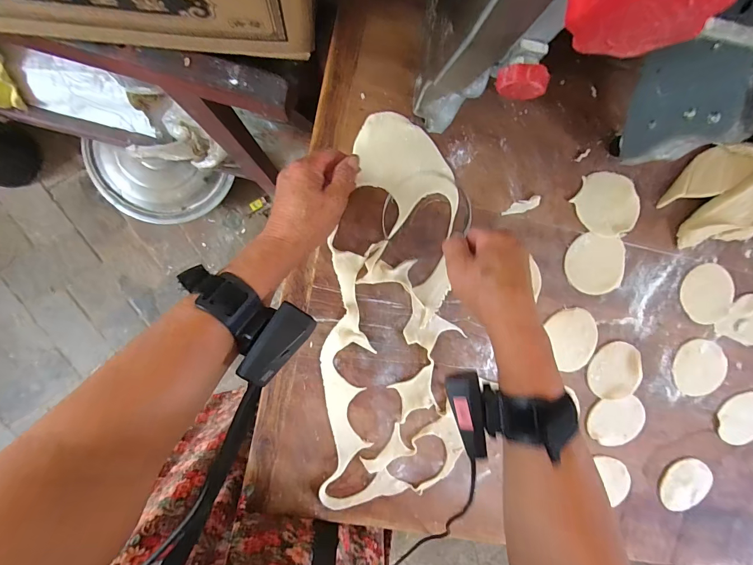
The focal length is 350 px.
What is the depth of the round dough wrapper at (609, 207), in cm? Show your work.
Edges: (569, 201), (639, 201)
Real size ≈ 9.0 cm
Size in pixels = 639 − 569 = 70 px
Depth = focal length × real size / size in pixels = 350 × 9.0 / 70 = 45.0 cm
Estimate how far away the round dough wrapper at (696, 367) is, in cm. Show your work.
Edges: (699, 338), (699, 396)
Real size ≈ 8.2 cm
Size in pixels = 396 − 338 = 58 px
Depth = focal length × real size / size in pixels = 350 × 8.2 / 58 = 49.5 cm
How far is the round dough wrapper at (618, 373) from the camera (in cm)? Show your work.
Edges: (614, 341), (614, 399)
Real size ≈ 7.9 cm
Size in pixels = 399 − 341 = 58 px
Depth = focal length × real size / size in pixels = 350 × 7.9 / 58 = 47.7 cm
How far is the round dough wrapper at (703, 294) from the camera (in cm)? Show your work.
Edges: (707, 263), (707, 325)
Real size ≈ 8.5 cm
Size in pixels = 325 − 263 = 62 px
Depth = focal length × real size / size in pixels = 350 × 8.5 / 62 = 48.0 cm
